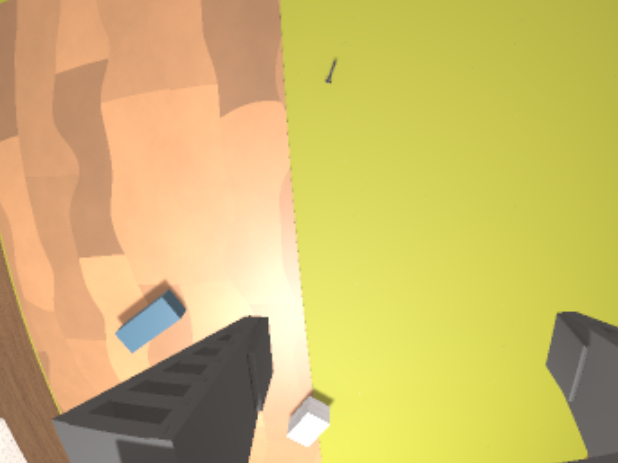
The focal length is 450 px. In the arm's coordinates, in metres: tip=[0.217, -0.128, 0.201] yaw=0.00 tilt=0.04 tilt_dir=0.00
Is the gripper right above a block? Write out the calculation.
Block: at (150, 321)
Where the gripper would land: (361, 169)
Error right in the image ≈ -0.213 m
Error up in the image ≈ -0.143 m
Image right, in the arm's axes = (cos(yaw), sin(yaw)) = (cos(0.00), sin(0.00)) = (1.000, 0.000)
Image up, in the arm's axes = (-sin(yaw), cos(yaw)) = (0.000, 1.000)
Move = error right · image right + error up · image up = -0.213 · (1.000, 0.000) + (-0.143) · (0.000, 1.000) = (-0.213, -0.143) m
Target = tip + move = (0.217, -0.128) + (-0.213, -0.143) = (0.004, -0.271) m
Distance to move = √((-0.213)² + (-0.143)²) = 0.257 m
Lined up (within 0.02 m)? 0.257 ≥ 0.02, so no
